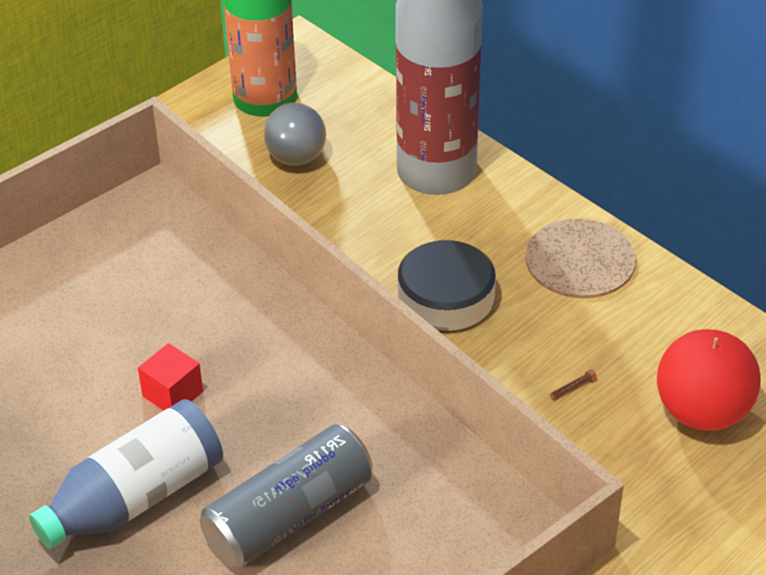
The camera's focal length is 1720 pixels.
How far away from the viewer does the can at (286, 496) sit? I'd estimate 1.30 m.
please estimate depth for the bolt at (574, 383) 1.43 m or so.
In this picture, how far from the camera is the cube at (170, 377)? It's roughly 1.40 m from the lens.
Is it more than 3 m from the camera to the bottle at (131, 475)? no
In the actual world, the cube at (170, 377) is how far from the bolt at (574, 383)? About 0.33 m, straight-line.
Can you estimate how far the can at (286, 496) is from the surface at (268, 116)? Roughly 0.51 m.
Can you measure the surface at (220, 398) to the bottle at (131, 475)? ~0.14 m
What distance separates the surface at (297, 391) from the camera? Its depth is about 1.43 m.
